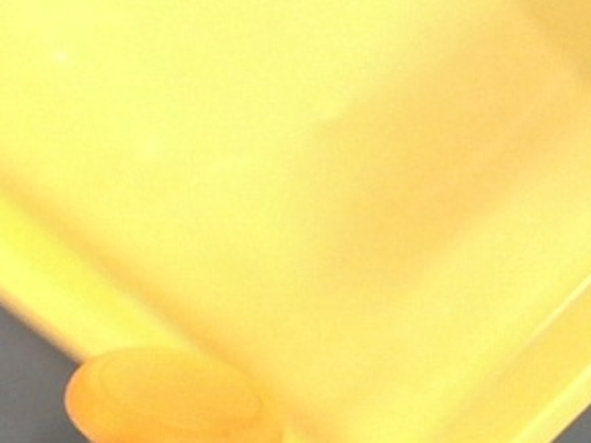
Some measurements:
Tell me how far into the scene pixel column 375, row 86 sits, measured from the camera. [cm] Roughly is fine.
33 cm

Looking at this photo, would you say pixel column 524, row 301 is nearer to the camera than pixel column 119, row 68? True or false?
false

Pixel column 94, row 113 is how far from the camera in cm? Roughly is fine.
30 cm

